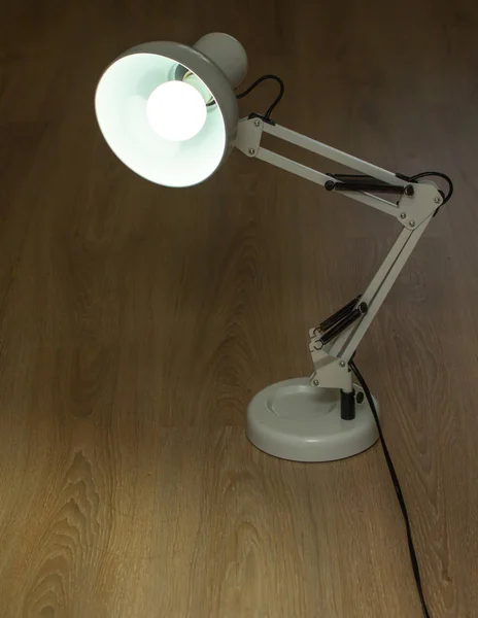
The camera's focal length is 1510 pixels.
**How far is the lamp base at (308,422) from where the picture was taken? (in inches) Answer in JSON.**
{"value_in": 71.8}

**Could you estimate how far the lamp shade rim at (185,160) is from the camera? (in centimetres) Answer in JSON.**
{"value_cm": 161.4}

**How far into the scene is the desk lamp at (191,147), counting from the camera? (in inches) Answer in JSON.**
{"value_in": 63.7}

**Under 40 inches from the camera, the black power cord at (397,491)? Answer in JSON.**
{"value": false}

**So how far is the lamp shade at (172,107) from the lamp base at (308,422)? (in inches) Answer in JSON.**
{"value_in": 18.3}

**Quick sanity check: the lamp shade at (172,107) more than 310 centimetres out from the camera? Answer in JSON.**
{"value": false}

